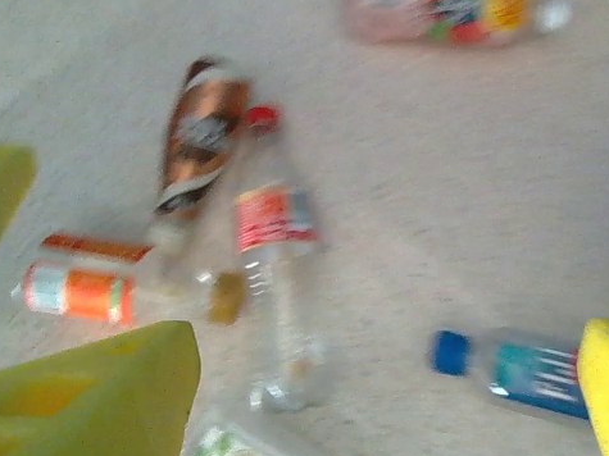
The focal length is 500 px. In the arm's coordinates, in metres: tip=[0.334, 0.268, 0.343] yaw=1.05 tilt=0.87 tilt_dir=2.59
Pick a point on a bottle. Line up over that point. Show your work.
Bottle: at (525, 368)
Going straight down, the gripper lands at: (371, 370)
Offset right in the image: about 0.109 m
Offset up in the image: about 0.000 m
Image right, in the arm's axes = (cos(yaw), sin(yaw)) = (cos(1.05), sin(1.05)) = (0.498, 0.867)
Image up, in the arm's axes = (-sin(yaw), cos(yaw)) = (-0.867, 0.498)
Move = offset right * image right + offset up * image up = 0.109 * (0.498, 0.867) + 0.000 * (-0.867, 0.498) = (0.054, 0.095) m
Goal = tip + move = (0.334, 0.268) + (0.054, 0.095) = (0.388, 0.363) m
Length of the move = sqrt(0.054^2 + 0.095^2) = 0.109 m
Lined up already (within 0.02 m)? 0.109 >= 0.02, so no
